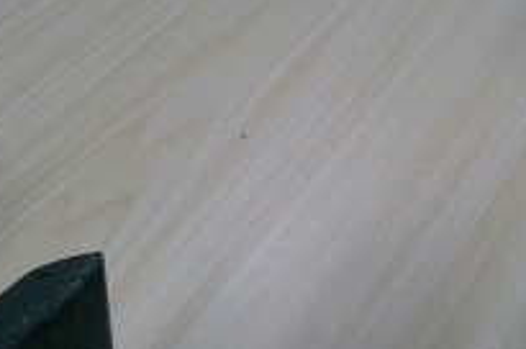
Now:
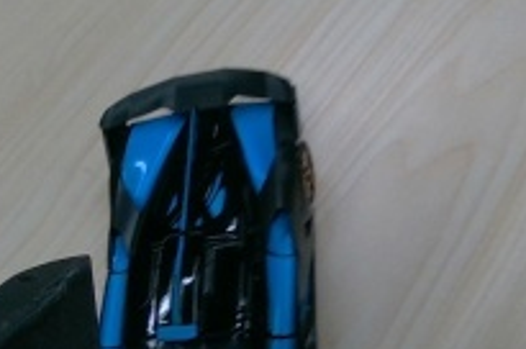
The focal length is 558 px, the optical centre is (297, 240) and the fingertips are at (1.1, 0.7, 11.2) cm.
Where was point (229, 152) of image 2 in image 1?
out of view
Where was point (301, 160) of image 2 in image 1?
out of view
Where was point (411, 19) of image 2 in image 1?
[118, 81]
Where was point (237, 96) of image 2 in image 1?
out of view
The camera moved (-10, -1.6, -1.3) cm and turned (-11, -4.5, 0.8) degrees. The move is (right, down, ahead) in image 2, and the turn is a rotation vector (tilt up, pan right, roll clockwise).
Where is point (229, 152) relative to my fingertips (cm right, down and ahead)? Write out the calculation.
Match in image 1: out of view, so can't triangulate
Depth ≈ 17.6 cm
Right of the camera = (x − centre x) × depth / focal length = (229 − 297) × 17.6 / 558 = -2.1 cm
Down from the camera = (y − centre y) × depth / focal length = (152 − 240) × 17.6 / 558 = -2.8 cm
From the fingertips = (right, down, depth) − fingertips = (-2.1, -2.8, 17.6) − (1.1, 0.7, 11.2) = (-3.2, -3.5, 6.4) cm
Between the fingers? no
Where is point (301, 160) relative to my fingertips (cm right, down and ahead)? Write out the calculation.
Match in image 1: out of view, so can't triangulate
Depth ≈ 18.3 cm
Right of the camera = (x − centre x) × depth / focal length = (301 − 297) × 18.3 / 558 = 0.1 cm
Down from the camera = (y − centre y) × depth / focal length = (160 − 240) × 18.3 / 558 = -2.6 cm
From the fingertips = (right, down, depth) − fingertips = (0.1, -2.6, 18.3) − (1.1, 0.7, 11.2) = (-1.0, -3.3, 7.1) cm
Between the fingers? no
